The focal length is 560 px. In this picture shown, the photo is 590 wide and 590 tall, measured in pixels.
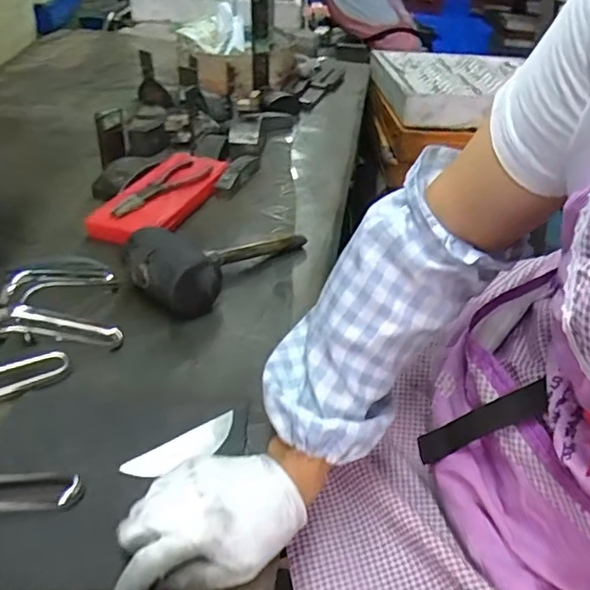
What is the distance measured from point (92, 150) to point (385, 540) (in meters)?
0.880

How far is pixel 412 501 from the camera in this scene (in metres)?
0.512

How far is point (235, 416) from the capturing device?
514 millimetres

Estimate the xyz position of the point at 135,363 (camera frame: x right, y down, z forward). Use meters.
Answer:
(-0.158, 0.069, 0.584)

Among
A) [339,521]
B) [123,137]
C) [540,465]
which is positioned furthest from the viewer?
[123,137]

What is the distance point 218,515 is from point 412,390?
0.856 ft

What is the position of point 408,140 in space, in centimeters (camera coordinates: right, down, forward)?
(31.2, -42.2, 148.3)

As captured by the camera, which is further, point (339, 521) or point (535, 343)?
point (339, 521)

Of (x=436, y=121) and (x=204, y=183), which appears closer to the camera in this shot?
(x=204, y=183)

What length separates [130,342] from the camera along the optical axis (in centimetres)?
60.5

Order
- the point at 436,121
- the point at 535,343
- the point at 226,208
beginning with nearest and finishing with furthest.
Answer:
the point at 535,343
the point at 226,208
the point at 436,121

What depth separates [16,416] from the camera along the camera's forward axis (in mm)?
524

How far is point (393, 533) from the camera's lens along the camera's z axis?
495 mm

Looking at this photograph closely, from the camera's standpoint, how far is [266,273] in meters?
0.730

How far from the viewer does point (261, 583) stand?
1.322 feet

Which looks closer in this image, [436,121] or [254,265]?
[254,265]

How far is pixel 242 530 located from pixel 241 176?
0.661m

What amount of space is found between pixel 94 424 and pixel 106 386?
0.189 feet

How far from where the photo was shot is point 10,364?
1.797 ft

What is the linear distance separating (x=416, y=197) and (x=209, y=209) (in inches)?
20.62

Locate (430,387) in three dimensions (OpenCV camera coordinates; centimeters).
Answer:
(14.2, 9.6, 57.6)

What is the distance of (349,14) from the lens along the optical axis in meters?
2.175

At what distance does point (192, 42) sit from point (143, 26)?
0.605 meters
